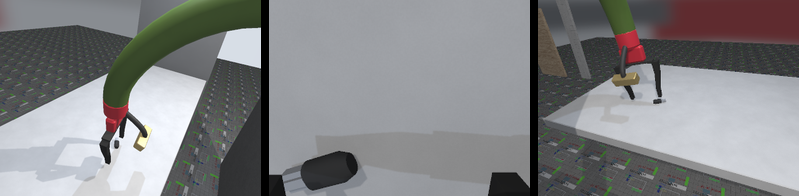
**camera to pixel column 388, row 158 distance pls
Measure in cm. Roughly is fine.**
13 centimeters

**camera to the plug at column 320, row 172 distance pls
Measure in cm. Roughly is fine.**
12 centimeters

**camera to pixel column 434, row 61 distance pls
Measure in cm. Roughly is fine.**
11 centimeters

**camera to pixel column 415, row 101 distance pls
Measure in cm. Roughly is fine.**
12 centimeters

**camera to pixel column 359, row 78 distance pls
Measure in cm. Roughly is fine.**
12 centimeters

